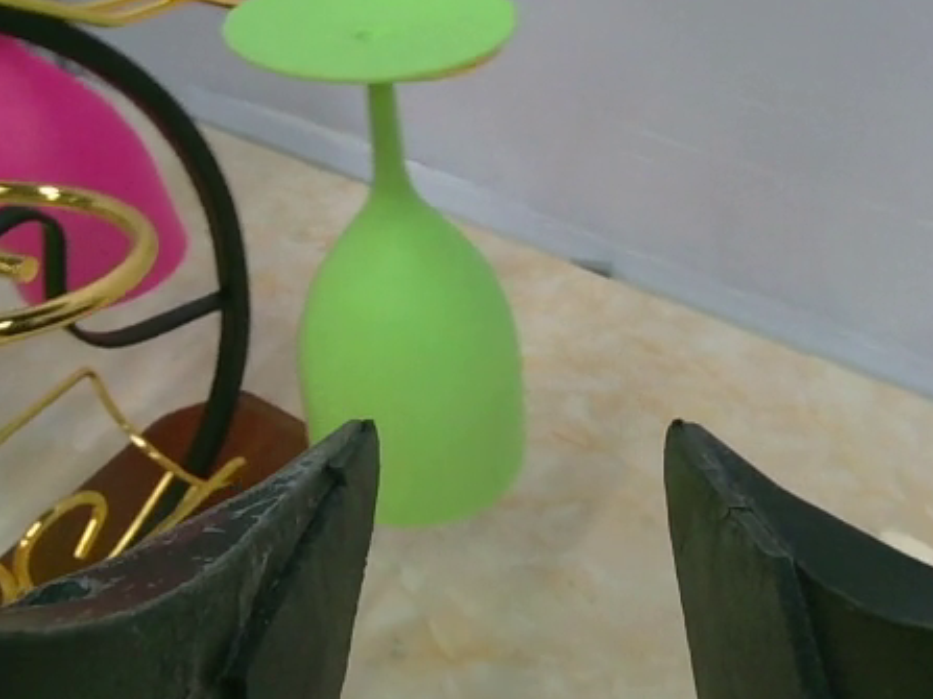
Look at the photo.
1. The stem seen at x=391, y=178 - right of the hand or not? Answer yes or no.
No.
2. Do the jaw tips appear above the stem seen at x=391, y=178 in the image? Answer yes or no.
No.
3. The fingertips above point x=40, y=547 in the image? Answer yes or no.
Yes.
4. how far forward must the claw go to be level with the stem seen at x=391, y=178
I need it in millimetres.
109 millimetres.
